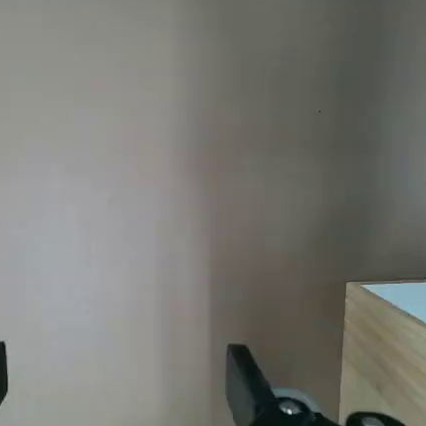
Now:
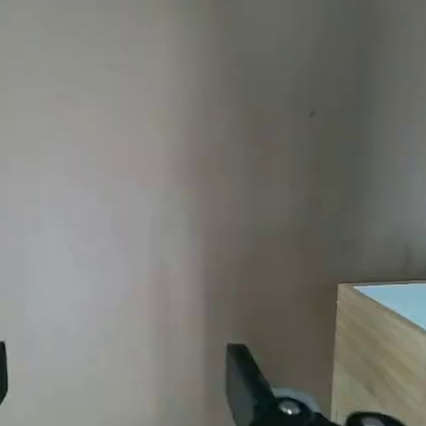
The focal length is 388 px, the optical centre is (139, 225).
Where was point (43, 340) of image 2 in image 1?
[49, 339]
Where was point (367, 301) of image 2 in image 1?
[377, 299]
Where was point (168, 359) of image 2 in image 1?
[174, 358]
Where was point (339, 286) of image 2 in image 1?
[348, 284]
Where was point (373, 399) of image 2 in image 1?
[382, 399]
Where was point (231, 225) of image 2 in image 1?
[237, 223]
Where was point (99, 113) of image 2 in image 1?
[103, 111]
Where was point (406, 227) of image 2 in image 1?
[416, 225]
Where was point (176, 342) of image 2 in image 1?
[182, 341]
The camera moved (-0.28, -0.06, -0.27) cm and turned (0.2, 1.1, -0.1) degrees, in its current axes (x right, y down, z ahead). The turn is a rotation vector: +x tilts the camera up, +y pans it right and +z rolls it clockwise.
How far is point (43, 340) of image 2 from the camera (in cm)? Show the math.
Same point in image 1: (49, 339)
Lens distortion: small
Without the rotation = (49, 339) rotated by (-0.2, -1.1, 0.1) degrees = (41, 341)
Disparity in x = 41 − 43 = -2 px, too small to triangulate
Depth ≈ 62.3 cm
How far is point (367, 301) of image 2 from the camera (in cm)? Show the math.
Same point in image 1: (377, 299)
Lens distortion: small
Without the rotation = (377, 299) rotated by (-0.2, -1.1, 0.1) degrees = (367, 300)
Disparity in y = 300 − 301 = -1 px, too small to triangulate
Depth ≈ 53.7 cm
